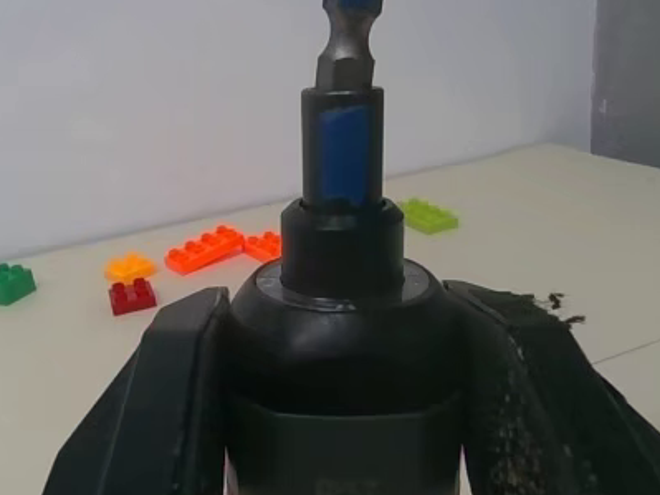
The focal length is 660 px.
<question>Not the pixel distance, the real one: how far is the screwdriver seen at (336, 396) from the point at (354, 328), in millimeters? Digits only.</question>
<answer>8</answer>
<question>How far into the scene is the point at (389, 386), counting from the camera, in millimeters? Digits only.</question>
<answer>79</answer>
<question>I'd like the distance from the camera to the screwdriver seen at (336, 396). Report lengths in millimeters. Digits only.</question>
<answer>79</answer>
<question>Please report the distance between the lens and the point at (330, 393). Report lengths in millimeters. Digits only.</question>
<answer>79</answer>
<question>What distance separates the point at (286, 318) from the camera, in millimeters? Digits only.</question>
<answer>81</answer>
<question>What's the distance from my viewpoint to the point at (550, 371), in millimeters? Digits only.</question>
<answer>71</answer>
